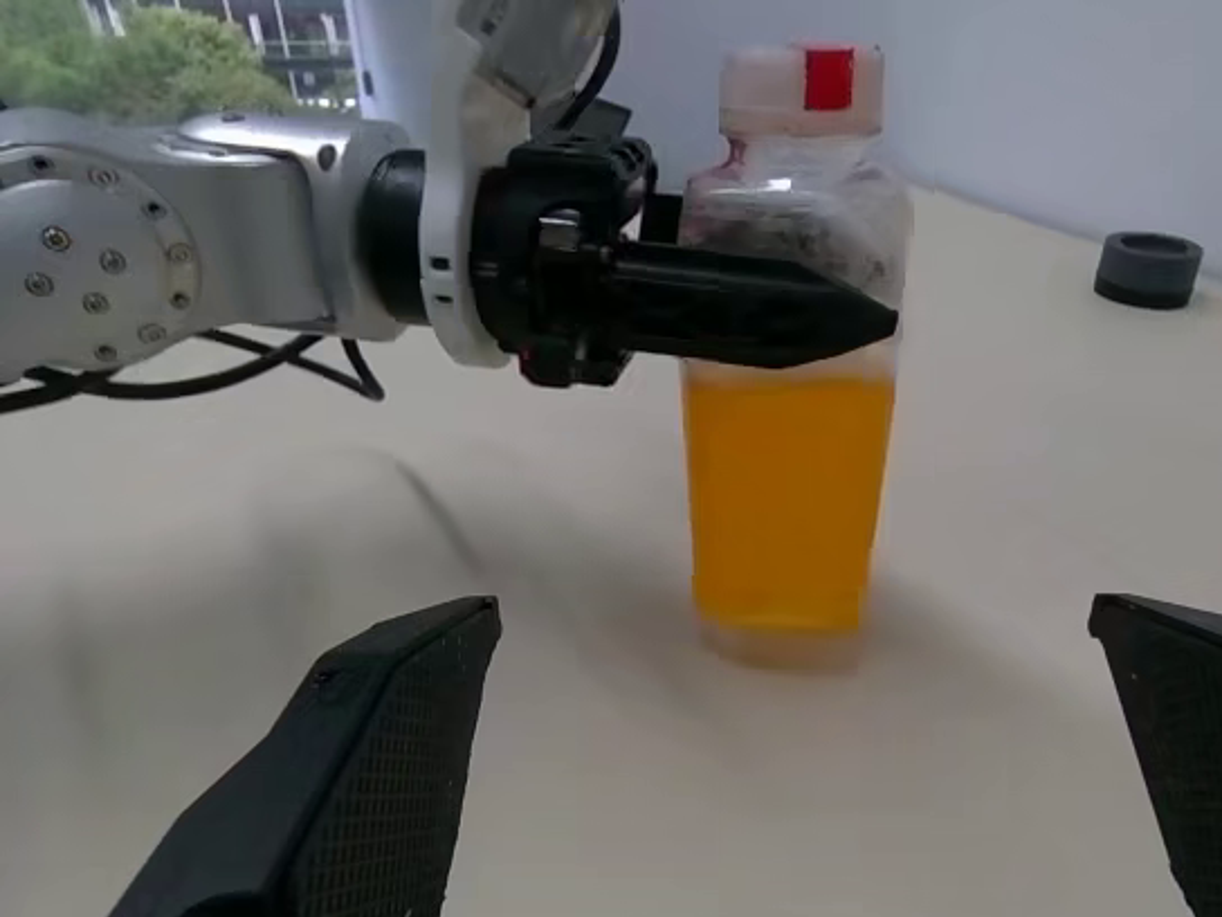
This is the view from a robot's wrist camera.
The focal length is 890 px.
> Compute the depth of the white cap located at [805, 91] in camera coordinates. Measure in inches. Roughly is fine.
~9 in.
